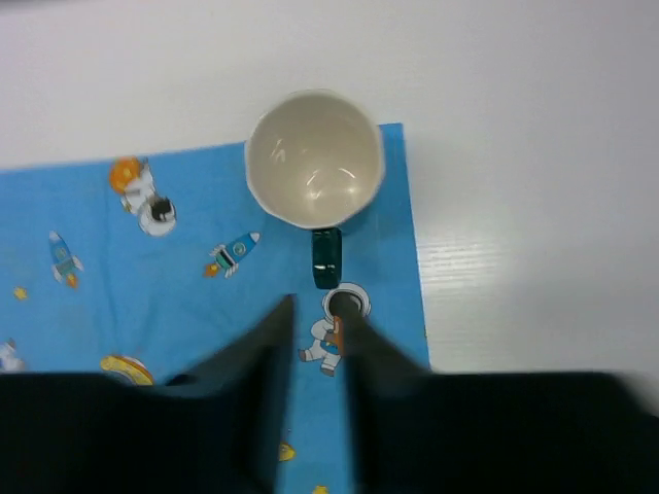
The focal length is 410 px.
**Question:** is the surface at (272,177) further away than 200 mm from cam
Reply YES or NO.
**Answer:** YES

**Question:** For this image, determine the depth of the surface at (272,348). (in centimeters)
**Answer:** 9.3 cm

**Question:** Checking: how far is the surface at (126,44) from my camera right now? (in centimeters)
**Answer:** 38.1 cm

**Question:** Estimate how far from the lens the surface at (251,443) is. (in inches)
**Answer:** 2.5 in

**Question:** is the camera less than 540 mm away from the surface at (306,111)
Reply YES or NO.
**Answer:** YES

